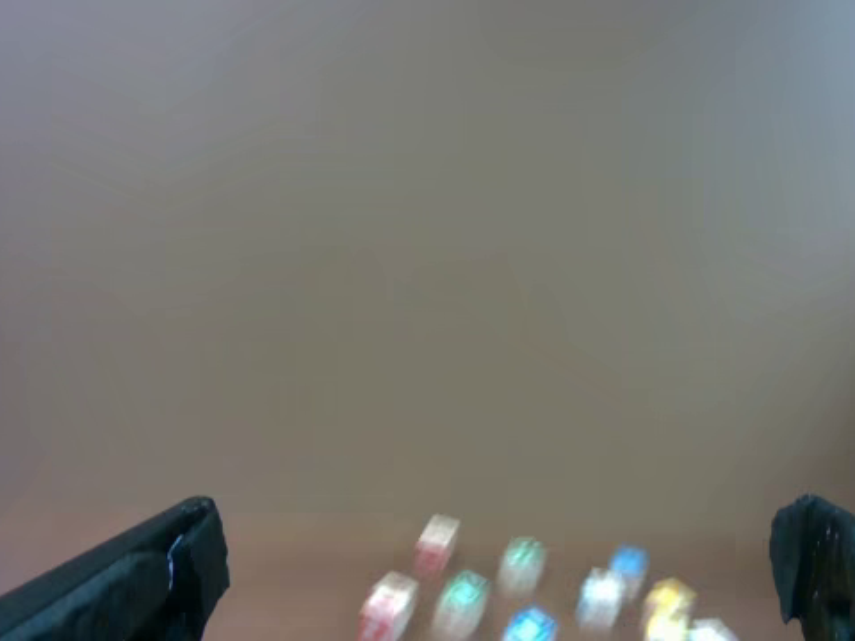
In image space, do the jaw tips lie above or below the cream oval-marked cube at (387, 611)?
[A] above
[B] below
A
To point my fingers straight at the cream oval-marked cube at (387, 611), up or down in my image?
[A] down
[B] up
A
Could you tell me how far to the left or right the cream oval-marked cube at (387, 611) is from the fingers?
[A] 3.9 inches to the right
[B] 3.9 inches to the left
B
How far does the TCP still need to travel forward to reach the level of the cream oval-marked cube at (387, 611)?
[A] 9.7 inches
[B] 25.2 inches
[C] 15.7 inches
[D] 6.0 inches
A
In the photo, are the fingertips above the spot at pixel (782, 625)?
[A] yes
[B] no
A
